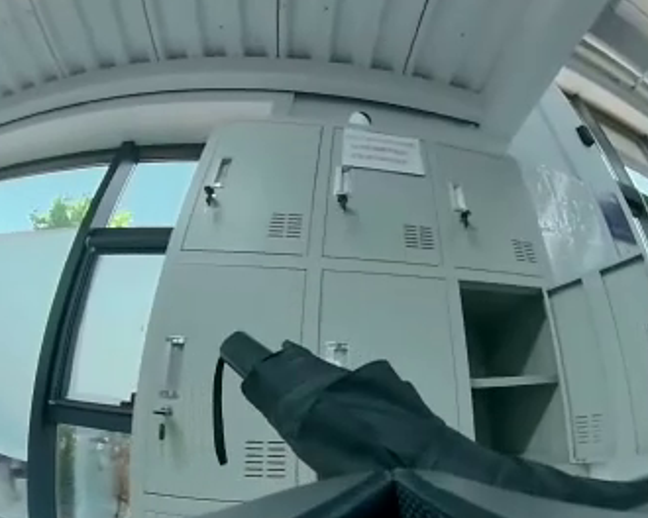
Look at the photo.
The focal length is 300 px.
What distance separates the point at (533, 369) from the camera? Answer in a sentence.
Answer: From the lens, the point at (533, 369) is about 2.1 feet away.
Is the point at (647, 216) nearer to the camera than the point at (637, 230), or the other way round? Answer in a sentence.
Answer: Of the point at (637, 230) and the point at (647, 216), the camera is closer to the point at (637, 230).
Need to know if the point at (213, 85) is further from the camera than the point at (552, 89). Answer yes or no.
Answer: no
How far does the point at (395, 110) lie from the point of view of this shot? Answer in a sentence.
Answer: The camera depth at the point at (395, 110) is 5.4 feet.
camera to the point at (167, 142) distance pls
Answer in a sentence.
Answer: The distance between the lens and the point at (167, 142) is 5.9 feet.
